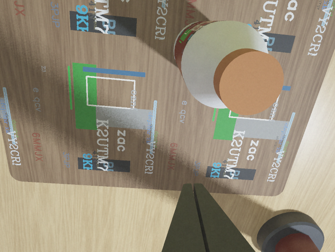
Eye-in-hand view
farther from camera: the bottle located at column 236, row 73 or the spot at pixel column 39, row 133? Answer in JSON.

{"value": "spot at pixel column 39, row 133"}

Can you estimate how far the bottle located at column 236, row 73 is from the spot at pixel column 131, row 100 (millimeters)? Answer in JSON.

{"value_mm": 173}

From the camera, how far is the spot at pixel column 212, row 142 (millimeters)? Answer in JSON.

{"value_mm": 290}

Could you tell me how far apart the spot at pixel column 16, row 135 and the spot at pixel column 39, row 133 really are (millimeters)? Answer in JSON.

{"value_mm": 27}

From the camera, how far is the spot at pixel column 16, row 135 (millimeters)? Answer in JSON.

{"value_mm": 277}

